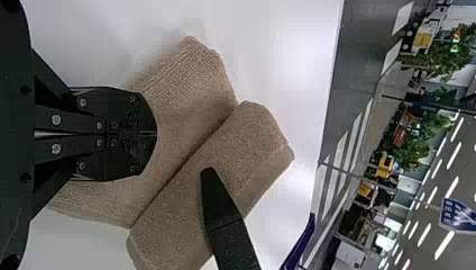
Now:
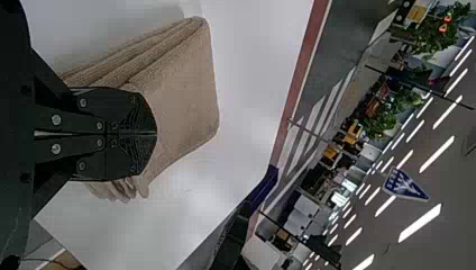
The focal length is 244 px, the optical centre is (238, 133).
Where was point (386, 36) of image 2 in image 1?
[397, 65]
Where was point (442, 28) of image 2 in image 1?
[454, 49]
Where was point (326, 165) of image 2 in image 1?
[362, 205]
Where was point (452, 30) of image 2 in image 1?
[465, 50]
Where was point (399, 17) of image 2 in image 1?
[405, 46]
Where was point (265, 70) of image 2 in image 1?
[299, 97]
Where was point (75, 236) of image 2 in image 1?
out of view
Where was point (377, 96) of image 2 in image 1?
[401, 124]
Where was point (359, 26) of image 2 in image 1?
[368, 59]
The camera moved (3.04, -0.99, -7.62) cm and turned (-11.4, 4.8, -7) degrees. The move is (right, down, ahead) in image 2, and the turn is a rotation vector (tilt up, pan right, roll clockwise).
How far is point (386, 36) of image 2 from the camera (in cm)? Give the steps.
In image 1: (397, 65)
Lens distortion: small
Corrected for the turn = (397, 65) rotated by (11.4, -4.8, 7) degrees = (389, 34)
Parallax in x = 389 - 386 = 3 px, too small to triangulate
Estimated depth ≈ 694.2 cm
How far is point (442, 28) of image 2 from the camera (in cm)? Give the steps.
In image 1: (454, 49)
Lens distortion: small
Corrected for the turn = (454, 49) rotated by (11.4, -4.8, 7) degrees = (446, 26)
Parallax in x = 446 - 442 = 4 px, too small to triangulate
Estimated depth ≈ 690.2 cm
